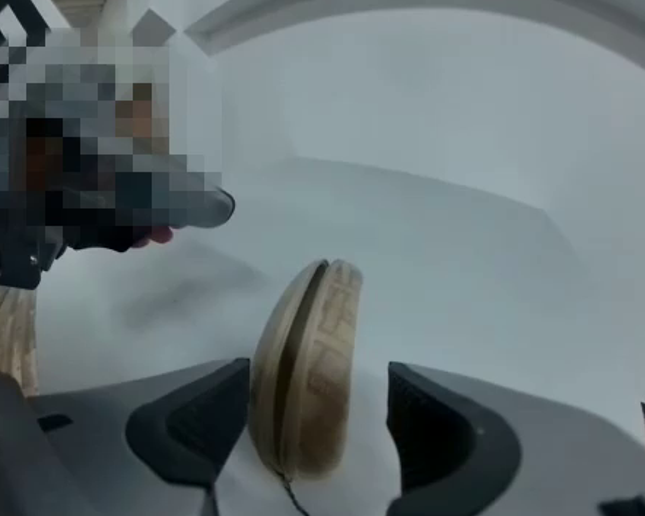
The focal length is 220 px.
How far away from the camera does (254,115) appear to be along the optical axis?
982 millimetres

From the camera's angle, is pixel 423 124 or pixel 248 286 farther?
pixel 423 124

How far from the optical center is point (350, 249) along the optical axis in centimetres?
36.1

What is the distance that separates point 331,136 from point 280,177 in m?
0.319

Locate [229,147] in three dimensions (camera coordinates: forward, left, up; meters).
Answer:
(1.190, 0.557, 0.671)

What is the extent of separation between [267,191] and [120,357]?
1.708 feet

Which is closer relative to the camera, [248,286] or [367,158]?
[248,286]

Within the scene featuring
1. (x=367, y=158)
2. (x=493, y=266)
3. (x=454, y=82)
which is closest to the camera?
(x=493, y=266)

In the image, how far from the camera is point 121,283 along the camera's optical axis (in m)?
0.285

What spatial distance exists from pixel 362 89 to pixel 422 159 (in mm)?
334

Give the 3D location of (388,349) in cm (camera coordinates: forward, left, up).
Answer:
(21.2, -6.8, -9.2)

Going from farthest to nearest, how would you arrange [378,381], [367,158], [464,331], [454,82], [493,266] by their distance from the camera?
1. [367,158]
2. [454,82]
3. [493,266]
4. [464,331]
5. [378,381]

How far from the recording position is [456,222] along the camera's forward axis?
0.453 metres

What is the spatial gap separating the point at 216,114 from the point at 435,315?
1.469 meters

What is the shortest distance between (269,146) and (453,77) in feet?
2.802

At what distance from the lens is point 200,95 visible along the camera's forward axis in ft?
3.203

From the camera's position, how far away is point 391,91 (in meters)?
0.636

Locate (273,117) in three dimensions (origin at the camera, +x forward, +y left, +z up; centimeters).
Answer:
(93.1, 22.7, 67.4)

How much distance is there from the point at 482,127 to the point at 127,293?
967mm

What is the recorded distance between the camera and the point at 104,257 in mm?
339

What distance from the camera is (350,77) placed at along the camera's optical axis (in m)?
0.677

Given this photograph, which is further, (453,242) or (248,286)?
(453,242)

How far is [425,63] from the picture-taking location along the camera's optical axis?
1.750 ft
